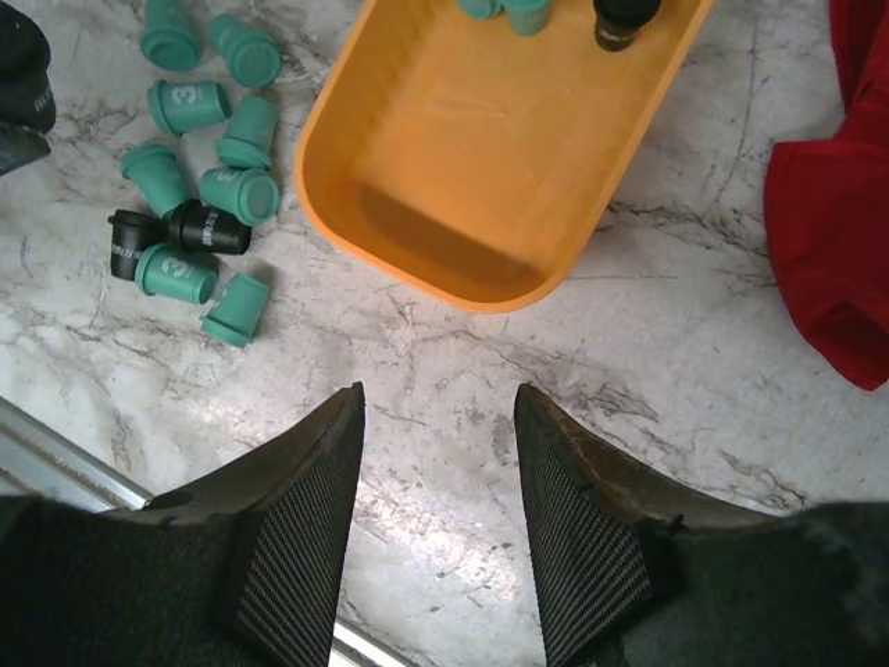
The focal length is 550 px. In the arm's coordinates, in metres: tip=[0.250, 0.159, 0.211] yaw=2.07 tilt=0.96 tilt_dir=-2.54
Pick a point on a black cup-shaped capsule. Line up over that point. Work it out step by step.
Black cup-shaped capsule: pixel (202, 228)
Spot straight below the gripper: (485, 387)
Offset right in the image: about -0.175 m
Offset up in the image: about 0.100 m
Image right, in the arm's axes = (cos(yaw), sin(yaw)) = (cos(2.07), sin(2.07)) = (-0.479, 0.878)
Image up, in the arm's axes = (-sin(yaw), cos(yaw)) = (-0.878, -0.479)
Move = offset right * image right + offset up * image up = -0.175 * (-0.479, 0.878) + 0.100 * (-0.878, -0.479) = (-0.004, -0.202) m
Goal = tip + move = (0.250, 0.159) + (-0.004, -0.202) = (0.246, -0.043) m
Distance to move = sqrt((-0.004)^2 + (-0.202)^2) = 0.202 m
Lined up already (within 0.02 m)? 0.202 >= 0.02, so no
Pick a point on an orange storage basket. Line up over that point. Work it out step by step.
Orange storage basket: pixel (467, 146)
Spot straight below the gripper: (485, 387)
Offset right in the image: about -0.009 m
Offset up in the image: about 0.152 m
Image right, in the arm's axes = (cos(yaw), sin(yaw)) = (cos(2.07), sin(2.07)) = (-0.479, 0.878)
Image up, in the arm's axes = (-sin(yaw), cos(yaw)) = (-0.878, -0.479)
Move = offset right * image right + offset up * image up = -0.009 * (-0.479, 0.878) + 0.152 * (-0.878, -0.479) = (-0.129, -0.081) m
Goal = tip + move = (0.250, 0.159) + (-0.129, -0.081) = (0.121, 0.078) m
Distance to move = sqrt((-0.129)^2 + (-0.081)^2) = 0.152 m
Lined up already (within 0.02 m)? 0.152 >= 0.02, so no
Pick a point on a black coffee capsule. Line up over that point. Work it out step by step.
Black coffee capsule: pixel (136, 232)
Spot straight below the gripper: (485, 387)
Offset right in the image: about -0.222 m
Offset up in the image: about 0.100 m
Image right, in the arm's axes = (cos(yaw), sin(yaw)) = (cos(2.07), sin(2.07)) = (-0.479, 0.878)
Image up, in the arm's axes = (-sin(yaw), cos(yaw)) = (-0.878, -0.479)
Move = offset right * image right + offset up * image up = -0.222 * (-0.479, 0.878) + 0.100 * (-0.878, -0.479) = (0.019, -0.243) m
Goal = tip + move = (0.250, 0.159) + (0.019, -0.243) = (0.269, -0.084) m
Distance to move = sqrt(0.019^2 + (-0.243)^2) = 0.244 m
Lined up already (within 0.02 m)? 0.244 >= 0.02, so no
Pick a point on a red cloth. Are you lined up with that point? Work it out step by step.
Red cloth: pixel (825, 186)
Spot straight below the gripper: (485, 387)
Offset right in the image: about 0.191 m
Offset up in the image: about 0.111 m
Image right, in the arm's axes = (cos(yaw), sin(yaw)) = (cos(2.07), sin(2.07)) = (-0.479, 0.878)
Image up, in the arm's axes = (-sin(yaw), cos(yaw)) = (-0.878, -0.479)
Move = offset right * image right + offset up * image up = 0.191 * (-0.479, 0.878) + 0.111 * (-0.878, -0.479) = (-0.189, 0.115) m
Goal = tip + move = (0.250, 0.159) + (-0.189, 0.115) = (0.061, 0.274) m
Distance to move = sqrt((-0.189)^2 + 0.115^2) = 0.221 m
Lined up (within 0.02 m)? 0.221 >= 0.02, so no
